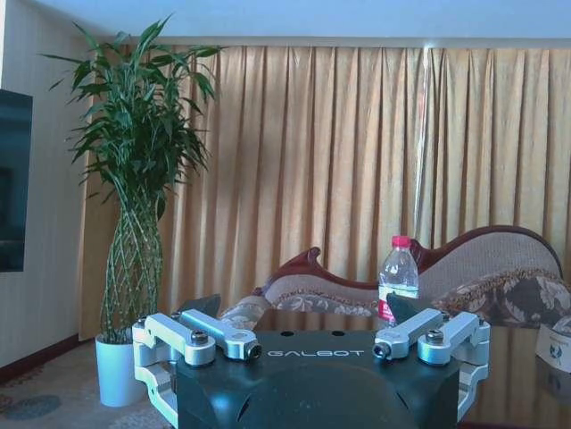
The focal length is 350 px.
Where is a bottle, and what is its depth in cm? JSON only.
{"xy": [399, 273], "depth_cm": 60.1}
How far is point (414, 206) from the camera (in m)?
2.486
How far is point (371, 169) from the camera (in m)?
2.514
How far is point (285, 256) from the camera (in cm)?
257.1
